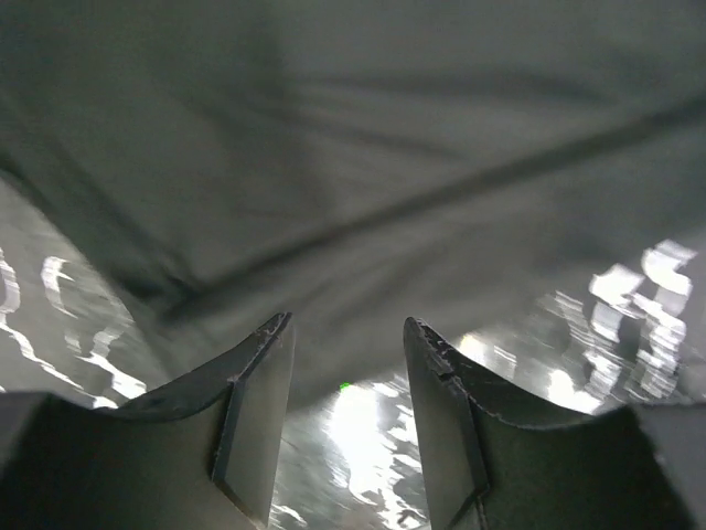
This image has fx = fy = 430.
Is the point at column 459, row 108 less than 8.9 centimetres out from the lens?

No.

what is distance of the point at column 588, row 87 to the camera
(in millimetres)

It's roughly 196 millimetres from the lens.

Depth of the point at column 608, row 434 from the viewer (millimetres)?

38 millimetres from the camera.

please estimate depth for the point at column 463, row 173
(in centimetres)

Close to 19.9 centimetres.

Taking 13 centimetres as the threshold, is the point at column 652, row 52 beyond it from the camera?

Yes.

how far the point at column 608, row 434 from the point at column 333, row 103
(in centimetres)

That's roughly 15.9 centimetres.

